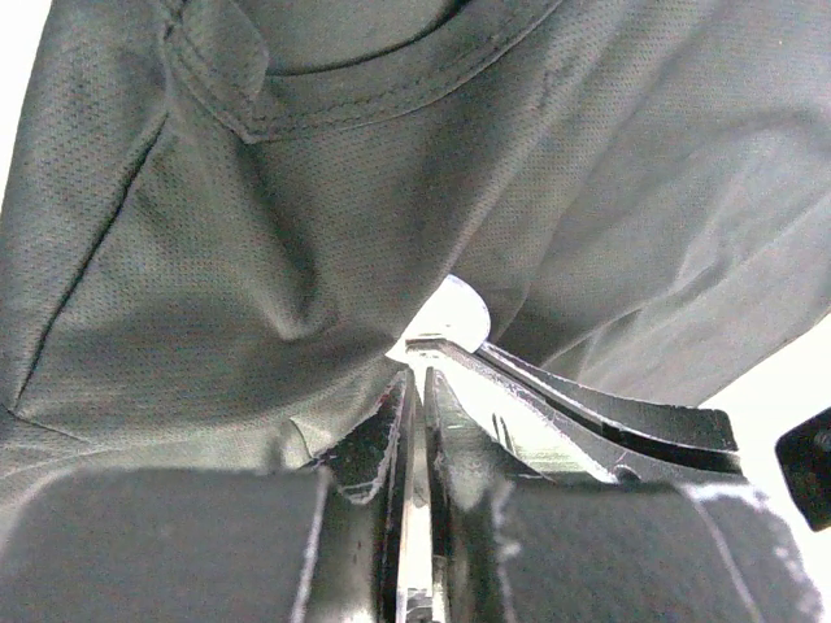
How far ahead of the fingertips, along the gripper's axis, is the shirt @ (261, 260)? About 1.1cm, forward only.
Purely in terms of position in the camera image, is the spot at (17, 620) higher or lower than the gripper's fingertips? In the camera image, the spot at (17, 620) appears lower than the gripper's fingertips.
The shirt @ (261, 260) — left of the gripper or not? Yes.
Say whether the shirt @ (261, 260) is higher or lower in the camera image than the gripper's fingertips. The shirt @ (261, 260) is higher in the camera image.
